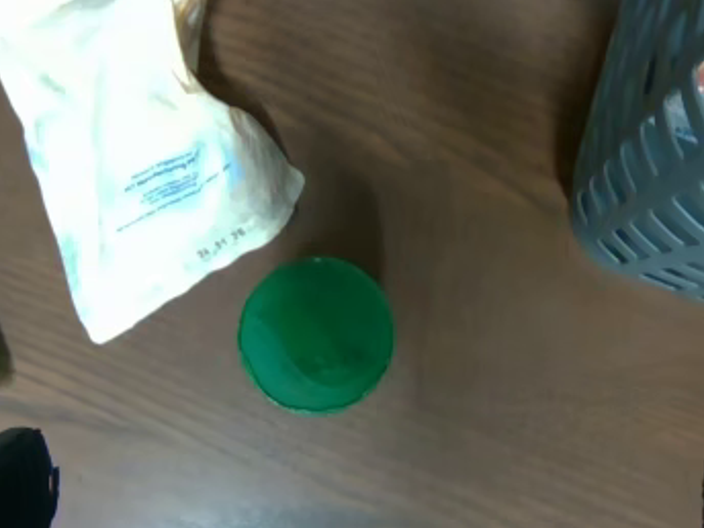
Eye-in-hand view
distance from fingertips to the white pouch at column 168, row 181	26.2cm
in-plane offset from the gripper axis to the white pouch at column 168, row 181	10.4cm to the left and 4.9cm down
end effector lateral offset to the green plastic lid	2.6cm to the left
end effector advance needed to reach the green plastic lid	16.2cm
